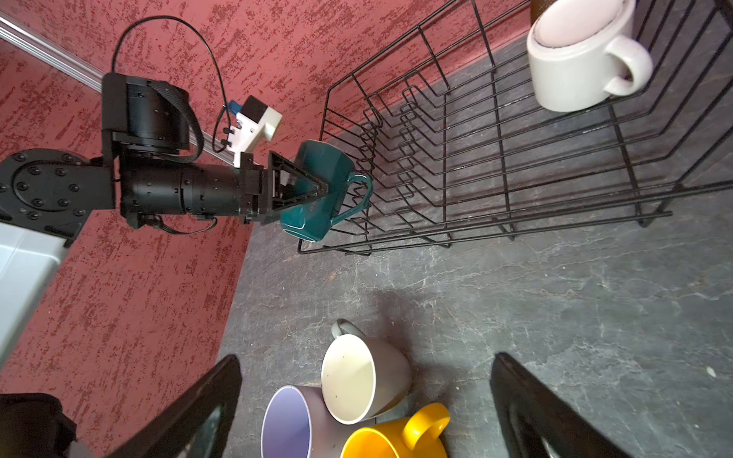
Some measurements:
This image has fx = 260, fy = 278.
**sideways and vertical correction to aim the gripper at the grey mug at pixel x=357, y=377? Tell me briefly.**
Adjust 0.3 centimeters left and 23.6 centimeters down.

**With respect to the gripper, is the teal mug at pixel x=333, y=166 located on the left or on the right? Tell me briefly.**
The answer is left.

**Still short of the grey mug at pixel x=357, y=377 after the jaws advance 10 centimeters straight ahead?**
yes

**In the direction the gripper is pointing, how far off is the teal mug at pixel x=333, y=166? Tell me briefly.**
The teal mug at pixel x=333, y=166 is 26.6 centimeters ahead.

